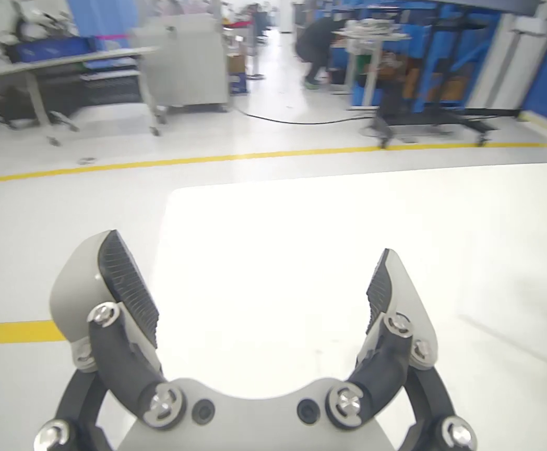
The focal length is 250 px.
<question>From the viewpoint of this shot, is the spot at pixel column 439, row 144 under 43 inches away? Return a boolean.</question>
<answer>false</answer>
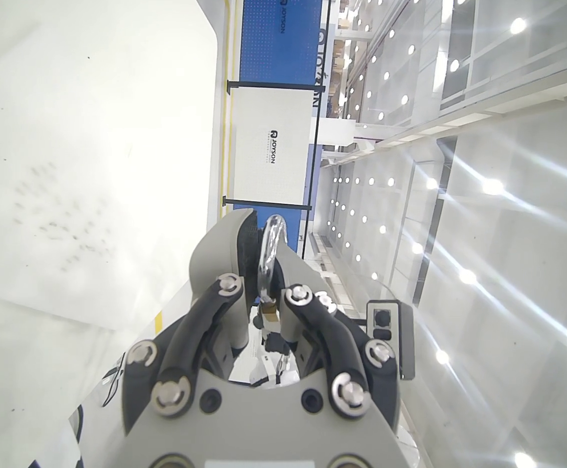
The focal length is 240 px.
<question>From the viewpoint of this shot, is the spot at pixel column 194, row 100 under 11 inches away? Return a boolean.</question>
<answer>false</answer>
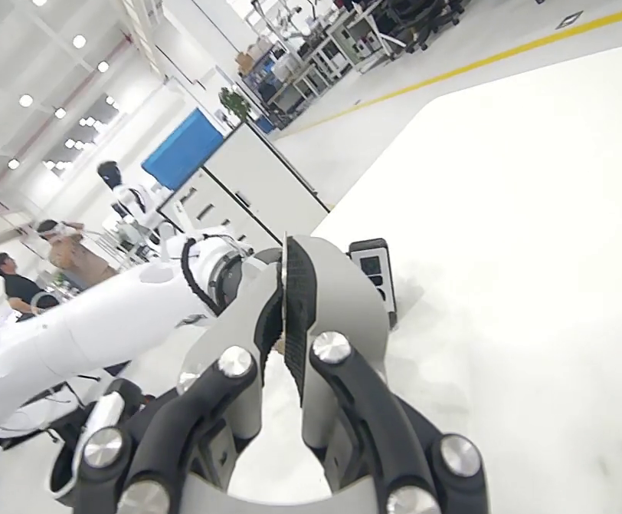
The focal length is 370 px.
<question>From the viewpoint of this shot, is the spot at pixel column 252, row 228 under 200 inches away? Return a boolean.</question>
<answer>true</answer>
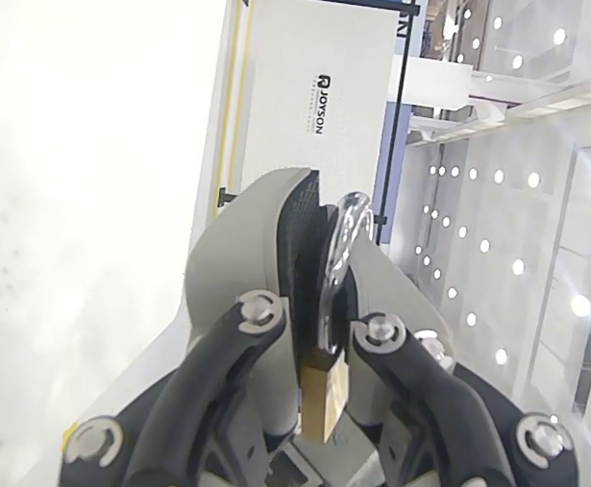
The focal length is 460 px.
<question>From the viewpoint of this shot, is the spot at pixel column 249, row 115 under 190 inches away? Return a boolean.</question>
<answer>true</answer>
